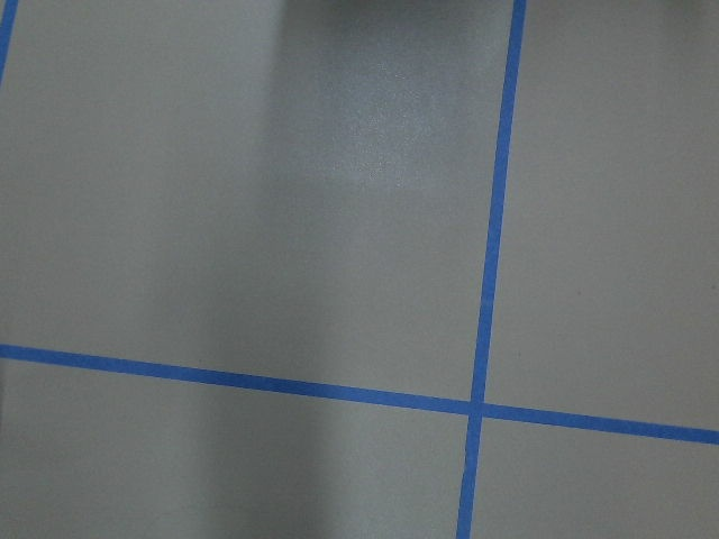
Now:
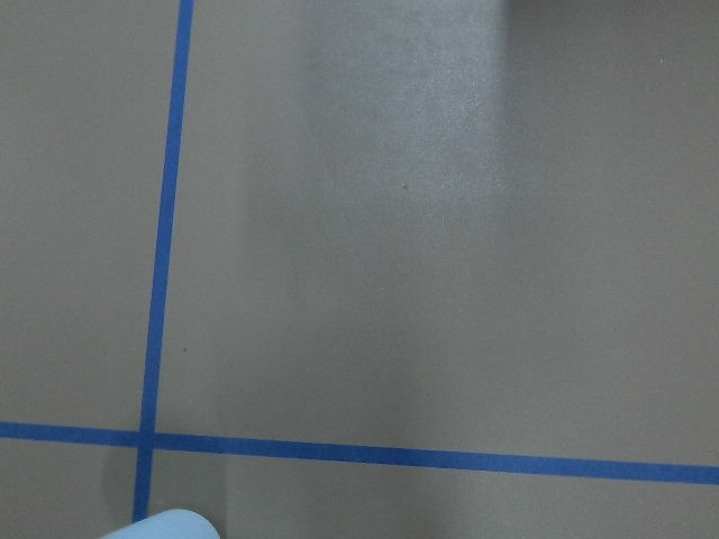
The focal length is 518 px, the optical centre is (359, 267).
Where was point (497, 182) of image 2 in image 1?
[256, 157]
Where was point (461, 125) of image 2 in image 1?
[233, 107]
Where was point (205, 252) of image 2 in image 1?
[6, 190]
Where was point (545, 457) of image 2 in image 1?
[265, 377]
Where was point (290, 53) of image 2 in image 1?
[99, 30]
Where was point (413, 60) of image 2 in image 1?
[202, 49]
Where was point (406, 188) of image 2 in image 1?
[182, 153]
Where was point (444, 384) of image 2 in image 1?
[193, 315]
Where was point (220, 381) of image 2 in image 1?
[8, 299]
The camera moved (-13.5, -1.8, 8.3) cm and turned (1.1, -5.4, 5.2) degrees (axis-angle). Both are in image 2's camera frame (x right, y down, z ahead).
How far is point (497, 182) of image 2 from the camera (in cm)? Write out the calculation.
Match in image 1: (256, 157)
Lens distortion: small
Without the rotation = (256, 157) rotated by (-1.1, 5.4, -5.2) degrees = (297, 176)
Disparity in x = 297 - 497 = -200 px
Pixels from centre = 297 - 359 = -62 px
Depth = (focal length · move right - pixels from centre · move ahead) / disparity = (518 · (-13.5) - (-62) · 8.3) / (-200) = (-6993 - (-514.6)) / (-200) = -6478.4 / (-200) = 32.4 cm
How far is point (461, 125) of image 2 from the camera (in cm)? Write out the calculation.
Match in image 1: (233, 107)
Lens distortion: small
Without the rotation = (233, 107) rotated by (-1.1, 5.4, -5.2) degrees = (271, 130)
Disparity in x = 271 - 461 = -190 px
Pixels from centre = 271 - 359 = -88 px
Depth = (focal length · move right - pixels from centre · move ahead) / disparity = (518 · (-13.5) - (-88) · 8.3) / (-190) = (-6993 - (-730.4)) / (-190) = -6262.6 / (-190) = 33.0 cm
